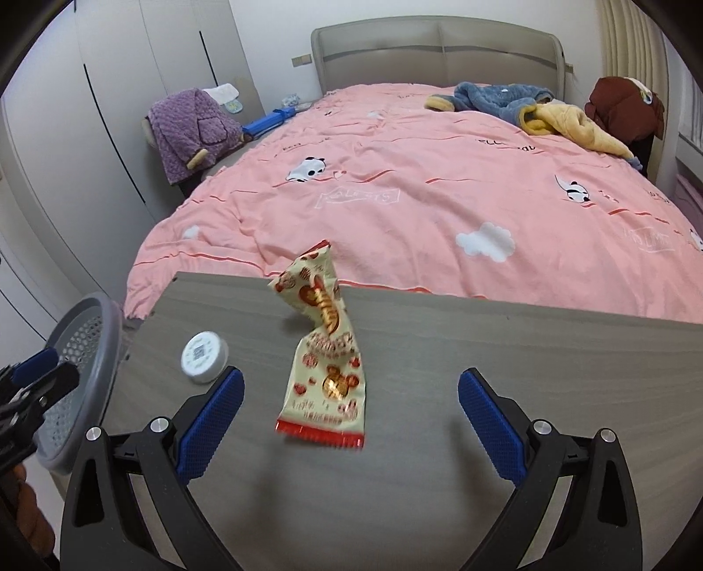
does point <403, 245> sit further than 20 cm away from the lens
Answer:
yes
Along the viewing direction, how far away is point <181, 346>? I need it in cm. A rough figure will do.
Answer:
I'd estimate 20 cm.
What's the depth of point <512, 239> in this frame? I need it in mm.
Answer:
I'd estimate 279 mm.
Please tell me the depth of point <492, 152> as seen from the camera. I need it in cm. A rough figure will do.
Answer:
46 cm.
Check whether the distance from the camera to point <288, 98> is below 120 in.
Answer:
yes
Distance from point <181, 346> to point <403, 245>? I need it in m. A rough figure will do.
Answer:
0.28 m
